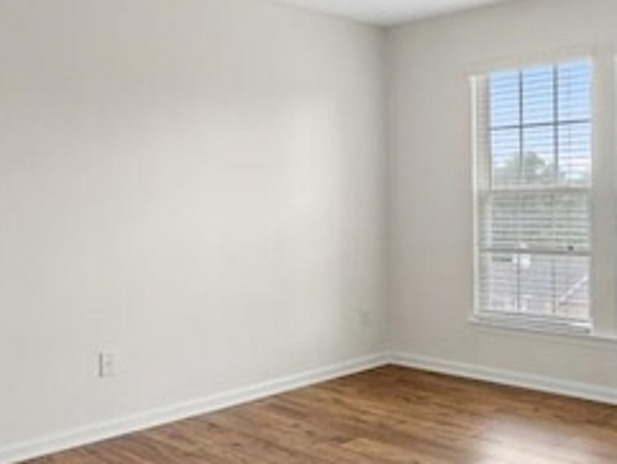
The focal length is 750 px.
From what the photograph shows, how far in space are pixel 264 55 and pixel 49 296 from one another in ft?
7.00

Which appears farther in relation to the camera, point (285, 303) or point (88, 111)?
point (285, 303)

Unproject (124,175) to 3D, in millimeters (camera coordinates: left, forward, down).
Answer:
(1042, 4160, -322)

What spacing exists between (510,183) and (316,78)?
153 cm

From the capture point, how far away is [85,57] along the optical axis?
3.96 metres

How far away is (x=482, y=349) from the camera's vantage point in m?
5.36

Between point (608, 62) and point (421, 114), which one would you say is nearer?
point (608, 62)

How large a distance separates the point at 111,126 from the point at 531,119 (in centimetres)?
276

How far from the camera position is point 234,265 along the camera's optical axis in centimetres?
477

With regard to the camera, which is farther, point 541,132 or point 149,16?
point 541,132

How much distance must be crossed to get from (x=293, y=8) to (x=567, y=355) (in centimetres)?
291

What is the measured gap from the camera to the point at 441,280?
5551mm

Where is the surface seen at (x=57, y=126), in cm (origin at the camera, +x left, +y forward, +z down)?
(132, 385, -55)

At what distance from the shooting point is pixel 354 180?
5.62m

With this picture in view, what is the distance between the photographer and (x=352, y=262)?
18.4 ft

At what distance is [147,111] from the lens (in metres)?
4.26

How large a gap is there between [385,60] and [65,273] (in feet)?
10.1

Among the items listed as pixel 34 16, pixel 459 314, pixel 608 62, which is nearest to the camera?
pixel 34 16

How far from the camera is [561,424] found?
14.1 ft

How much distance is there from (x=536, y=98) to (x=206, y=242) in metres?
2.38

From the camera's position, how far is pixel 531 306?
5.13 m

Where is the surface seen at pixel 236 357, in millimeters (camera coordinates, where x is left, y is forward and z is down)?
(467, 4803, 793)

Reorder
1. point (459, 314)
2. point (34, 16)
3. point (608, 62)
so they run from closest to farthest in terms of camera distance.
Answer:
point (34, 16) < point (608, 62) < point (459, 314)
